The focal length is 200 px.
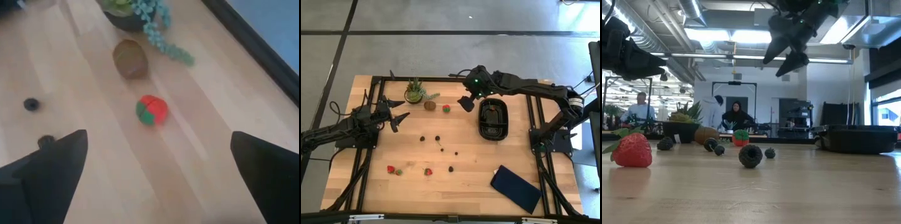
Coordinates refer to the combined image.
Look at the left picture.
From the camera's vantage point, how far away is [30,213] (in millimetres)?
62

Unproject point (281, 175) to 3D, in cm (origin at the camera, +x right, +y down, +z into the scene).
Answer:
(4.8, 2.3, 7.5)

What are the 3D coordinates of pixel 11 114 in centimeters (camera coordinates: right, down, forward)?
(-24.7, 0.5, 34.8)

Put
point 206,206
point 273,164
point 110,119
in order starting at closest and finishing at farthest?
point 273,164
point 206,206
point 110,119

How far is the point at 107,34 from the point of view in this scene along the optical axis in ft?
1.253

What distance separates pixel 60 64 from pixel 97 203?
0.255 metres

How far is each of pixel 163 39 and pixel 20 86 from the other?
27.9cm

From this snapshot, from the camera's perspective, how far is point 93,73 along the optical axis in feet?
1.173

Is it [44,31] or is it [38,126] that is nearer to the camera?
[38,126]

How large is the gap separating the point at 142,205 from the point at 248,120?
195 millimetres

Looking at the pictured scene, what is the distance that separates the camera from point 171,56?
1.149 ft

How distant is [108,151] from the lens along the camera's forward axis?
0.310 meters

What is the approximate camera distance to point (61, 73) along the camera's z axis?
36.6 centimetres

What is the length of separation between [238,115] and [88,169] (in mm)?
241

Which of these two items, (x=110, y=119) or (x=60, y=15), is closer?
(x=110, y=119)

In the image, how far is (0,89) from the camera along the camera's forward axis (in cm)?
36.8

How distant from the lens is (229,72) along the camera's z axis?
330 mm
